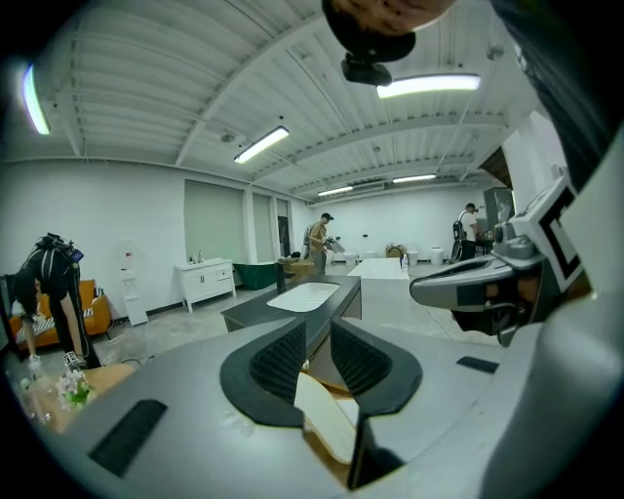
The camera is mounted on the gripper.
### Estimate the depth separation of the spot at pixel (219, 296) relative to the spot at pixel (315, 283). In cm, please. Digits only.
162

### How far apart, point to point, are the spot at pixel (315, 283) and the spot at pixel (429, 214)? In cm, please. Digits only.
486

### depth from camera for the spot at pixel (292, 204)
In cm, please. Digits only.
496

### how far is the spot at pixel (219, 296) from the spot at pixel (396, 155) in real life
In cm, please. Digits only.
493

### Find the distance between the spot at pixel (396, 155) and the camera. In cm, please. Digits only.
281

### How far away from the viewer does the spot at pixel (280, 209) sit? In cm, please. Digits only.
473

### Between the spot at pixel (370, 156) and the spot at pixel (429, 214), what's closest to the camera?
spot at pixel (370, 156)

